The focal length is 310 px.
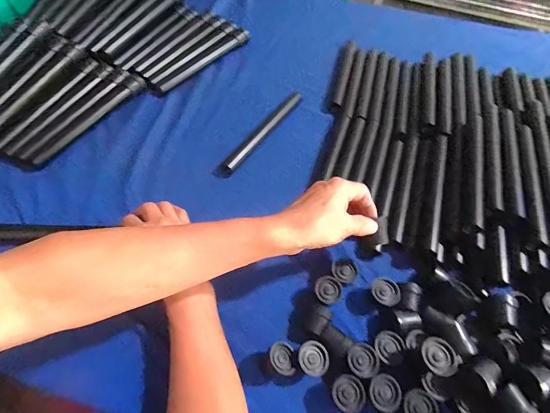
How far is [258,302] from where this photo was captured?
1.377ft

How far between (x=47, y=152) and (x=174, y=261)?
0.384 metres

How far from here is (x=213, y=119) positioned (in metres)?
0.571

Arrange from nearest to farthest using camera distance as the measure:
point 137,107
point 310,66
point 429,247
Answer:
point 429,247 < point 137,107 < point 310,66

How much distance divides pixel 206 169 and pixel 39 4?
50.4 centimetres

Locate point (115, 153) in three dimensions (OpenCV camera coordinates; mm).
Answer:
(-273, -91, 522)

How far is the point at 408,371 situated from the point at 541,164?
1.231 ft

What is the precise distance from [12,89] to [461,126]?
0.775 m

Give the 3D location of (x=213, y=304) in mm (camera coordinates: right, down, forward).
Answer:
(-76, 121, 375)

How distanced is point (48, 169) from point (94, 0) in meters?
0.413

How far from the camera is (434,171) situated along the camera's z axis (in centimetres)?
48.9

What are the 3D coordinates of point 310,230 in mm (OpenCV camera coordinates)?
(37, 25, 317)

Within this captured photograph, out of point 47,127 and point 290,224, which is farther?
point 47,127

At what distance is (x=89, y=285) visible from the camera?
0.835 ft

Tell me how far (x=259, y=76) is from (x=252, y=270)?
0.408 m

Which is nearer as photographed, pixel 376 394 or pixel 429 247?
pixel 376 394

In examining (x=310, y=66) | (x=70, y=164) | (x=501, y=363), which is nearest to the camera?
(x=501, y=363)

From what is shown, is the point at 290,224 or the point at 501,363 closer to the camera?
the point at 290,224

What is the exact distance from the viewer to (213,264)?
0.304 meters

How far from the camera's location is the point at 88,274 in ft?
0.835

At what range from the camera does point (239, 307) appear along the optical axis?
415 mm

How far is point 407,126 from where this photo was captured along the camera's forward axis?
55.0 centimetres

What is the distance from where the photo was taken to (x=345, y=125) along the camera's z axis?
562mm
